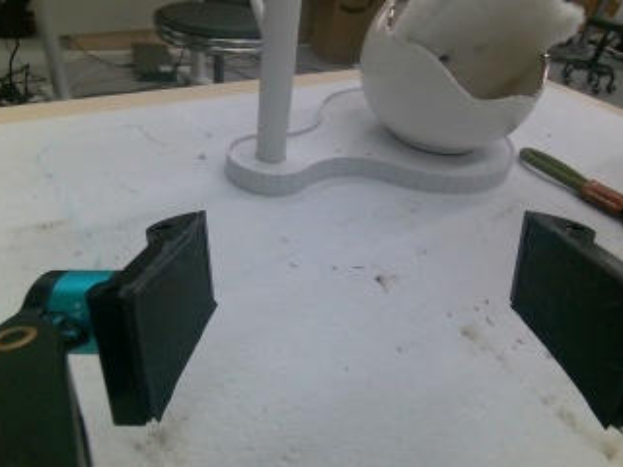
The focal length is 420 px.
> Judging by depth only, is the bowl at (x=442, y=92) nearer to the viewer than pixel (x=608, y=446)? Yes or no?
No
> Compute the depth of pixel (x=0, y=49) in camera coordinates. Use millimetres. Tell me briefly.
I'd estimate 2014mm.
> How far does the camera sit from pixel (x=513, y=355)? Use millimetres. Tell me briefly.
I'd estimate 198mm.
> how far is the bowl at (x=442, y=92) from pixel (x=94, y=107) in real life
Use millimetres. Tell me briefly.
I get 266mm.
> So how far away from us is pixel (x=306, y=201) in this picture? Use millimetres. Tell me briefly.
The camera is 275mm from pixel (x=306, y=201).
